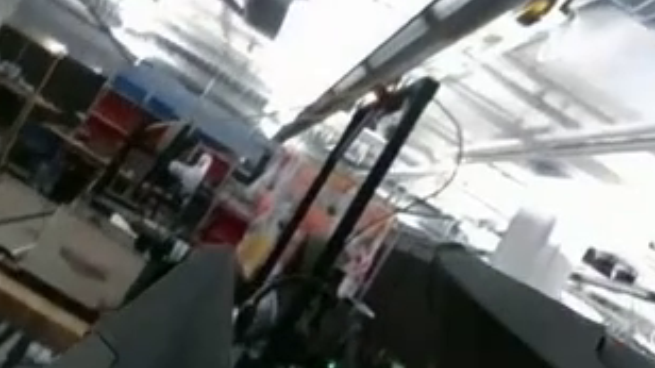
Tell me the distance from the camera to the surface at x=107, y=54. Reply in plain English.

I'd say 5.57 meters.

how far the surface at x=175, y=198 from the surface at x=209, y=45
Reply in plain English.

Somewhere around 2.64 meters.

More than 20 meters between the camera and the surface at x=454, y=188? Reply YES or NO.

NO

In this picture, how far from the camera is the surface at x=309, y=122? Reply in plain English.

Its depth is about 5.28 meters.

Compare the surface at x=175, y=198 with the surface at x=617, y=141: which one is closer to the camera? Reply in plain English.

Should be the surface at x=175, y=198.

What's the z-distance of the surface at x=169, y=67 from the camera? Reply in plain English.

Roughly 5.63 meters from the viewpoint.

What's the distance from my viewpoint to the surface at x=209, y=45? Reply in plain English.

Approximately 5.63 meters.

